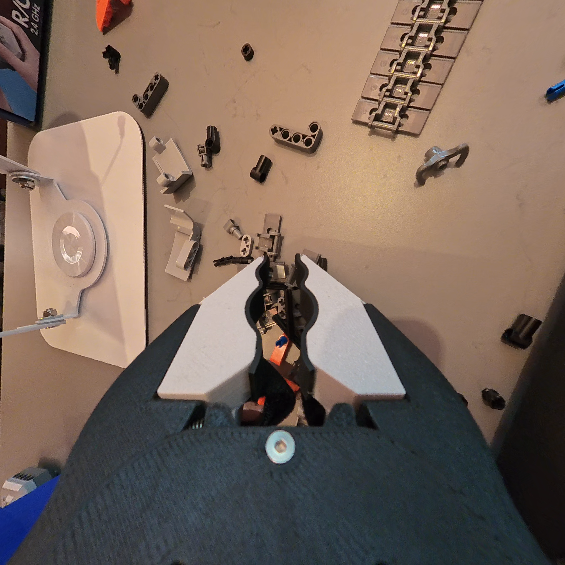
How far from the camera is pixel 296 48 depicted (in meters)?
0.147

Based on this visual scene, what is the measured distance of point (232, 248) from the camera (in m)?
0.176

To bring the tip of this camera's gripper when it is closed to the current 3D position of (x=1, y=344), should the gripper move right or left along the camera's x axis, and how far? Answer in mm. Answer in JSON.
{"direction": "left", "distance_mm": 380}

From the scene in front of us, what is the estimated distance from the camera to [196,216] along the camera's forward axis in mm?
185

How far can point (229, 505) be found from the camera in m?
0.042

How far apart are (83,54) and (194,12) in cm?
12.5

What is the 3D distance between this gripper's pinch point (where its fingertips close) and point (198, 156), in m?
0.106

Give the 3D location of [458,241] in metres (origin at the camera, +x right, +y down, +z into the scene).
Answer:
(0.093, -0.022, 0.125)

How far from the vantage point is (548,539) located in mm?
104

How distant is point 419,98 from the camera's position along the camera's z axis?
0.411 feet

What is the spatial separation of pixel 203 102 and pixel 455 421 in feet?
0.743

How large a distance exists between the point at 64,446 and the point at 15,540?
0.094 m

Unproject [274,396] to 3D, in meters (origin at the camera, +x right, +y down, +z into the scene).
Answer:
(-0.003, 0.038, 0.080)

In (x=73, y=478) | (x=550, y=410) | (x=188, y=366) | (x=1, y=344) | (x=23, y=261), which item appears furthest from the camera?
(x=1, y=344)

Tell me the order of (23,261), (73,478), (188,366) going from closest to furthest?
(73,478), (188,366), (23,261)

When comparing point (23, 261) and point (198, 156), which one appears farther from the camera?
point (23, 261)

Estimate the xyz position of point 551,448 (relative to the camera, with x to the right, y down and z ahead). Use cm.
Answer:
(11.7, 7.2, 10.3)

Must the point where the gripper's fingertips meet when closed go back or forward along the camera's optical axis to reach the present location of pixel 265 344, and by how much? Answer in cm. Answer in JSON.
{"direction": "forward", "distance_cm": 2.0}

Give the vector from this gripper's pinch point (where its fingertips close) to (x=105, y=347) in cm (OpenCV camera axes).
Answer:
(-17.3, 7.9, 8.1)

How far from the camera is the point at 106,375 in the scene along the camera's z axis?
240 mm

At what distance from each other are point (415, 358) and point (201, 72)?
226 millimetres

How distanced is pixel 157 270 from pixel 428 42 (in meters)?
0.229

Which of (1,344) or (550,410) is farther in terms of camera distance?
(1,344)

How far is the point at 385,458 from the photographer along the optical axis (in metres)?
0.047

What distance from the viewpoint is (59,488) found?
0.153 ft

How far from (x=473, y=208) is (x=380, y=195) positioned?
0.046 meters

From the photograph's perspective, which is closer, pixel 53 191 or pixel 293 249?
pixel 293 249
